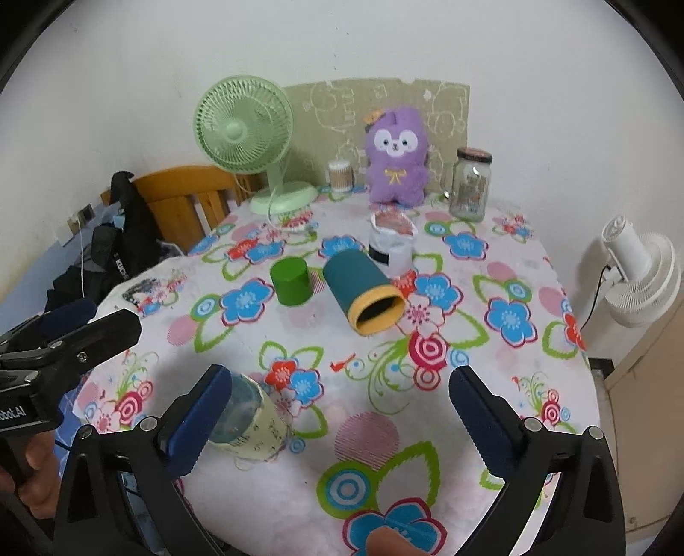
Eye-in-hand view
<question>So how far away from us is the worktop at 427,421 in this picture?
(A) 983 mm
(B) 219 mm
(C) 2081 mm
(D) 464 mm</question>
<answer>B</answer>
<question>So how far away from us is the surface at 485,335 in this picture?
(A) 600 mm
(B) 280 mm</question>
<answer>B</answer>
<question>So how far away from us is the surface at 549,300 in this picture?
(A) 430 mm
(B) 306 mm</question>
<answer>B</answer>
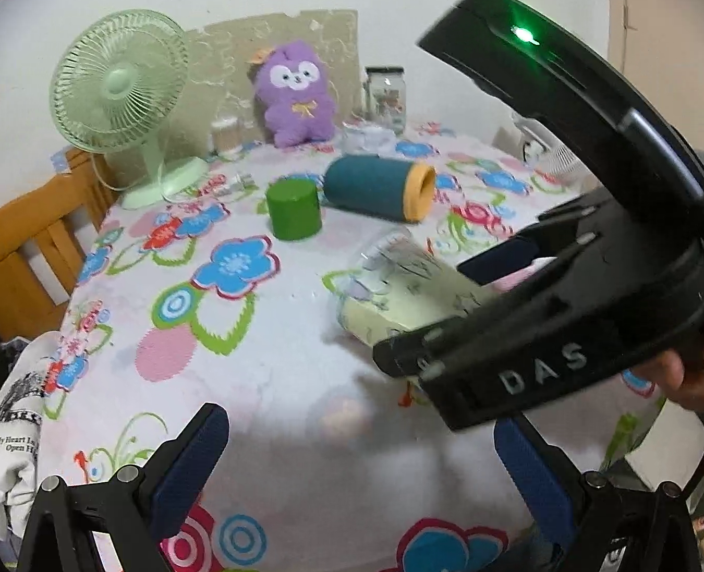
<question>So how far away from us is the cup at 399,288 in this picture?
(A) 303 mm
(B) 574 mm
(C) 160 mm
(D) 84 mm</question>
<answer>C</answer>
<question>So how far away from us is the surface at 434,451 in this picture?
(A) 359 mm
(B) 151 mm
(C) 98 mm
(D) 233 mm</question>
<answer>B</answer>
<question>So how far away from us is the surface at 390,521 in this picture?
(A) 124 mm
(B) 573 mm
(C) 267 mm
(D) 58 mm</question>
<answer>A</answer>
